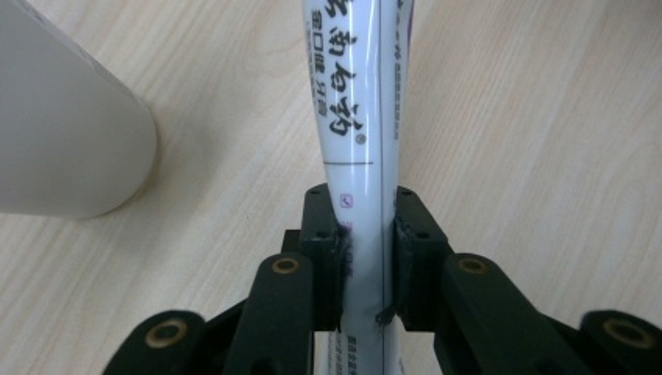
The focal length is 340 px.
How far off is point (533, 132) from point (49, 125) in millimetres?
195

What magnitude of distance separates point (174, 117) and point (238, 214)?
60 millimetres

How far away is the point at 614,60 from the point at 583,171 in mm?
62

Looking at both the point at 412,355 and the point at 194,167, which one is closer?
the point at 412,355

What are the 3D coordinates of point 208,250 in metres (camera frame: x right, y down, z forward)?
(-0.056, 0.029, 0.155)

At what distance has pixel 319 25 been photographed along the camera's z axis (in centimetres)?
6.1

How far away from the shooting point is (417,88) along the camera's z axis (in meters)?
0.17

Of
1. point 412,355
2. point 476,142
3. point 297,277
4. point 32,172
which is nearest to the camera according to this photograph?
point 297,277

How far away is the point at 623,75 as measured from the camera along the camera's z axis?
0.552 ft

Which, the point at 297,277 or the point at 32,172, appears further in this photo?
the point at 32,172

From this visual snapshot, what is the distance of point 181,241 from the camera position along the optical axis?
0.514ft

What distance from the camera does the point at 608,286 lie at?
0.15 m

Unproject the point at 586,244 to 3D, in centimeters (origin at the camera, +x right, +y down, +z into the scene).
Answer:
(11.7, 2.6, 15.3)

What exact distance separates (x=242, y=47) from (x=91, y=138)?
0.09 m

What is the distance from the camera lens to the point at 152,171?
164 mm

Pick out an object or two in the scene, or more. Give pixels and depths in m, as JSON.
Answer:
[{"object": "cup", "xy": [63, 117], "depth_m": 0.107}, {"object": "tube", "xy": [355, 117], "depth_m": 0.063}]

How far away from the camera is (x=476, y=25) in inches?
6.93

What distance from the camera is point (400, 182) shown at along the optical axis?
0.525 feet
